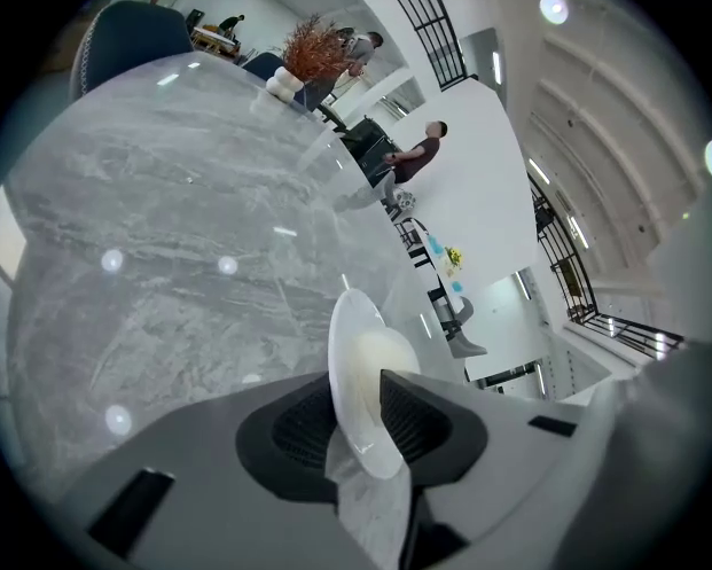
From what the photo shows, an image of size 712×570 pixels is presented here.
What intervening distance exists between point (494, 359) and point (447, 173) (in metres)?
4.50

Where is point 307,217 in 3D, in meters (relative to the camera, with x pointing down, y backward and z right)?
(-0.083, -0.200, -0.059)

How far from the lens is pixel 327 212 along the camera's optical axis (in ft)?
0.79

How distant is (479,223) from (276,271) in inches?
122.66

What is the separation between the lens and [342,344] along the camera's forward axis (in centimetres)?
12.5

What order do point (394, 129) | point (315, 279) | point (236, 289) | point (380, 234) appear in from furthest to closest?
point (394, 129) > point (380, 234) > point (315, 279) > point (236, 289)

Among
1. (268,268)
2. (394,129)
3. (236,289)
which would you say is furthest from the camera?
(394,129)

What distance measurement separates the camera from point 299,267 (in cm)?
15.6

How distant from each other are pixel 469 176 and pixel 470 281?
177.8cm

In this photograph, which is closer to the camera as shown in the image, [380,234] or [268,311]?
[268,311]

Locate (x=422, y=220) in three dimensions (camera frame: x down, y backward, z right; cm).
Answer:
(-109.6, -272.4, 112.7)

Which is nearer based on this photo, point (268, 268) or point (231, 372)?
point (231, 372)

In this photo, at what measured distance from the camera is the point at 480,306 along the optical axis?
3.73 metres

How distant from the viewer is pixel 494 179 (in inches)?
81.86

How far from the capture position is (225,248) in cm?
10.6

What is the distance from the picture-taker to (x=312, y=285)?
158mm

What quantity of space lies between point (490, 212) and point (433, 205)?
92.6 cm

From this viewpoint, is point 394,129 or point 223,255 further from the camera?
point 394,129

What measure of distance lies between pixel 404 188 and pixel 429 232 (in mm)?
967

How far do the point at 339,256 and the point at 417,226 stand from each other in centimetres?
113.8

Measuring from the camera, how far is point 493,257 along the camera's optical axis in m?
2.26

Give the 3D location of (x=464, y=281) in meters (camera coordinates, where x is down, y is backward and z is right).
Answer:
(-0.055, -2.491, 1.743)

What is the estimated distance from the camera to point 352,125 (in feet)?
9.24
